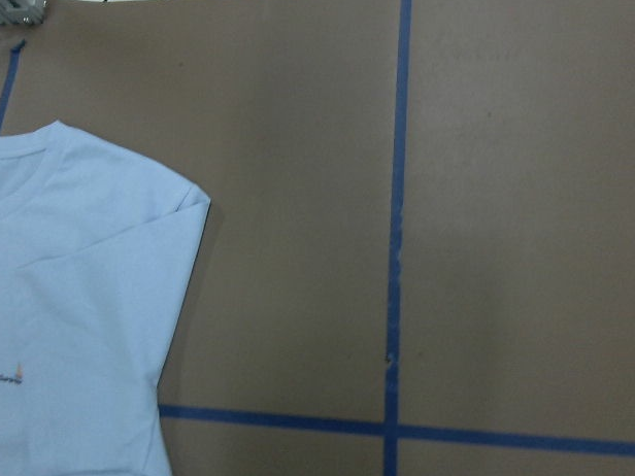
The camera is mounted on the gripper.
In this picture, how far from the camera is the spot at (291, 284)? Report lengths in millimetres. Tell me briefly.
That's 396 mm.
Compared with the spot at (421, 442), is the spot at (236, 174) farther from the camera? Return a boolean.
True
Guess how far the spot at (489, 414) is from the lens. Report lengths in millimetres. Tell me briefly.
Looks like 349 mm.
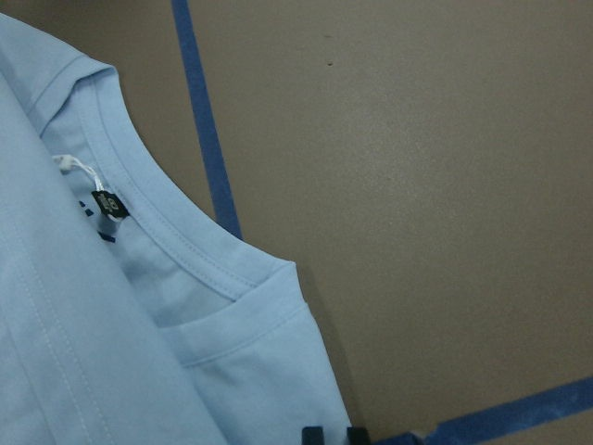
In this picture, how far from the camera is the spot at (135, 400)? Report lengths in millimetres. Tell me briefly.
That's 160 mm.
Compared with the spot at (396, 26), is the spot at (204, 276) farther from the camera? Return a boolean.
False
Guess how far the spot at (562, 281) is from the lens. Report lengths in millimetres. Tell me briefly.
Looks like 175 mm.
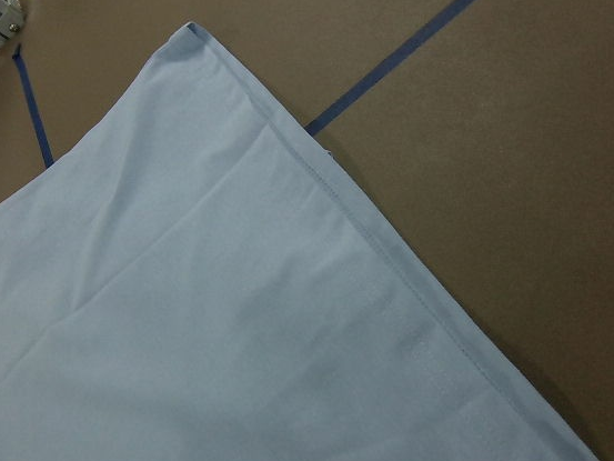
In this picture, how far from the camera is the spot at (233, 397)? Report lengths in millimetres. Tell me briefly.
That's 293 mm.
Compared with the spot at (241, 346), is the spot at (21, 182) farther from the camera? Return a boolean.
True
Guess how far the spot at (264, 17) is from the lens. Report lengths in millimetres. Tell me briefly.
Looks like 392 mm.
